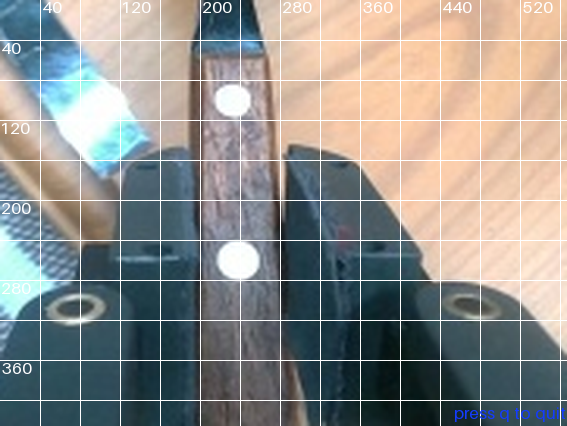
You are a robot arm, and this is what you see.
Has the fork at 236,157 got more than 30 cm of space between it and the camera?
no

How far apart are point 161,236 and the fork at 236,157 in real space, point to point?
3.0 cm

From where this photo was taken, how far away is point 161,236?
8.7 cm

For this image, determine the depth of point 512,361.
7.1 cm

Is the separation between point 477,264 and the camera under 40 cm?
yes

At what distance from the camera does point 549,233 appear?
19.4 cm

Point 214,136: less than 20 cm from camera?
yes

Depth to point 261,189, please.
11.0 cm

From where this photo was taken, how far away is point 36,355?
6.7 cm

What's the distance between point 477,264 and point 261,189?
9.6 cm

